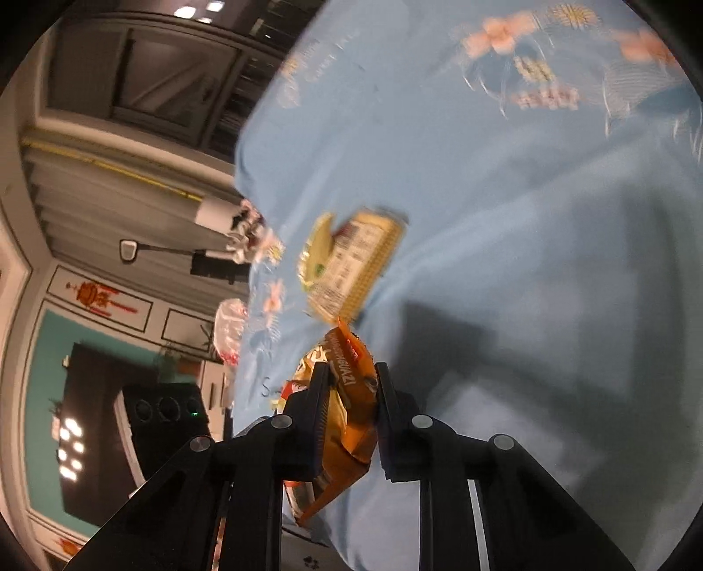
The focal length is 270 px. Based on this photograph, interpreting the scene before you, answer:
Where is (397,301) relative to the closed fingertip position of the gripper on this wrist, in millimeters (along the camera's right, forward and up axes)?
(33, 66, 35)

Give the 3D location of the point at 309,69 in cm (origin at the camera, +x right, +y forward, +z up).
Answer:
(-8.6, 41.8, 49.2)

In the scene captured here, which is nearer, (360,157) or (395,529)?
(395,529)

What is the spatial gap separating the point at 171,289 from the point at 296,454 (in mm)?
2436

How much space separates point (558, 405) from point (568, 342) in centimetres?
2.7

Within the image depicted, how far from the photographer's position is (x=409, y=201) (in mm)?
222

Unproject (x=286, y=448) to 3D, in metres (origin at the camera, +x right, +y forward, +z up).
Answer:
(-0.019, 0.070, -0.044)

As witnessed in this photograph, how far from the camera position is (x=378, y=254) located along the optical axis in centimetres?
21.6

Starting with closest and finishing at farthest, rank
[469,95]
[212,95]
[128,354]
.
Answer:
[469,95]
[212,95]
[128,354]

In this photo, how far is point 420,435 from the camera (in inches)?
2.84

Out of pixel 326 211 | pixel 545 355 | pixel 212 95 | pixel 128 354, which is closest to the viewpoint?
pixel 545 355

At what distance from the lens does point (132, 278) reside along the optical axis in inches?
71.12

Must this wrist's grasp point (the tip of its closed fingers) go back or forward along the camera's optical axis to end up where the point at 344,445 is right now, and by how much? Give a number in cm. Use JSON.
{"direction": "back", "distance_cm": 2.7}

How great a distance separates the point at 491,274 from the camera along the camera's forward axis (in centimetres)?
13.5

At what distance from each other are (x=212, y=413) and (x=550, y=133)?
2257 millimetres

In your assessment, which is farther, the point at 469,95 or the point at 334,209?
the point at 334,209

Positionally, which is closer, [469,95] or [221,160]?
[469,95]

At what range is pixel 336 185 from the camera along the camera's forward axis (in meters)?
0.380

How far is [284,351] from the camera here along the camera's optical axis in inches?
13.75

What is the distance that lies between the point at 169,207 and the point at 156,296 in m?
1.203

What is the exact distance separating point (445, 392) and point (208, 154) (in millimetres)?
1591

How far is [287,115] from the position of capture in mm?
514

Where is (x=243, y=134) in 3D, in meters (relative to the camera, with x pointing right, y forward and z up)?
(-0.305, 0.625, 0.470)

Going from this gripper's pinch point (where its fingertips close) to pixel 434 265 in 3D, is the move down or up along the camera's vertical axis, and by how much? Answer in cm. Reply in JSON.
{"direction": "up", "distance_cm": 5.9}

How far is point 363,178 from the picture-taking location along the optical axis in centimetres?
31.4

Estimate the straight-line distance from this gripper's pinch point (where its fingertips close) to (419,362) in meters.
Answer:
0.052

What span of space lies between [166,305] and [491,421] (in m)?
2.636
